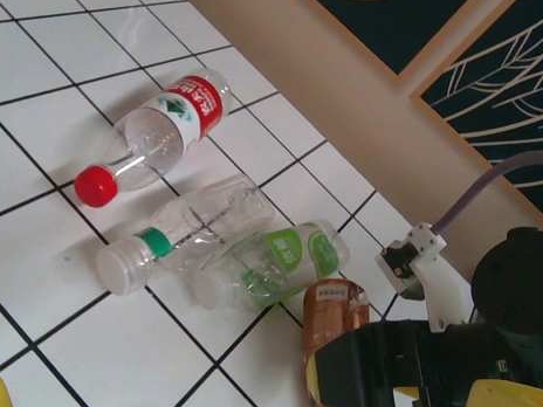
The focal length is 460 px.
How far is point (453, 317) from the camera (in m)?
0.33
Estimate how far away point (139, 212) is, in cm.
42.5
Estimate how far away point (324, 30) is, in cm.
66.6
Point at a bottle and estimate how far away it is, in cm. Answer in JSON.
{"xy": [152, 137], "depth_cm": 42.1}
